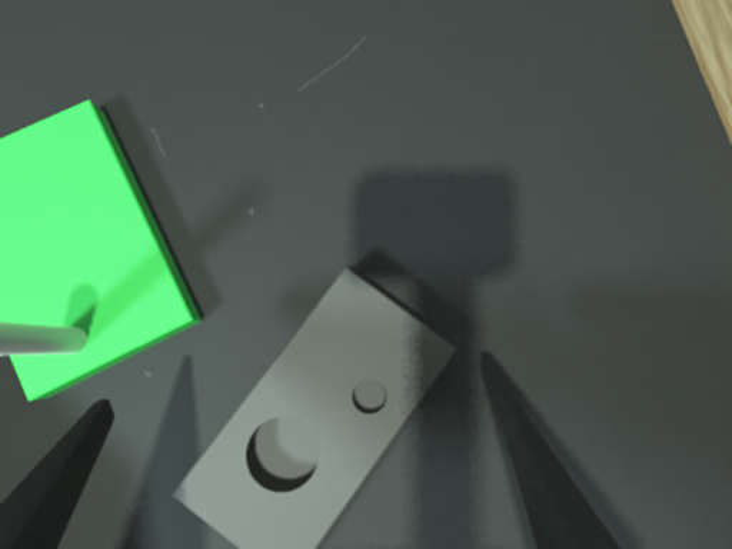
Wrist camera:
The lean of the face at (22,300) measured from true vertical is 90°.
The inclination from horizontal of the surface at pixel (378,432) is 0°.
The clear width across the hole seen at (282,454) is 1.8cm.
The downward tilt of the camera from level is 81°.
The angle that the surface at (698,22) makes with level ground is 90°.
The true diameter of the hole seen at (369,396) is 0.9cm.
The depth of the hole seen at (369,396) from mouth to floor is 0.5cm.
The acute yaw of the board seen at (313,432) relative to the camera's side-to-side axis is 53°.
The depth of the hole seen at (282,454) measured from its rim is 0.8cm.
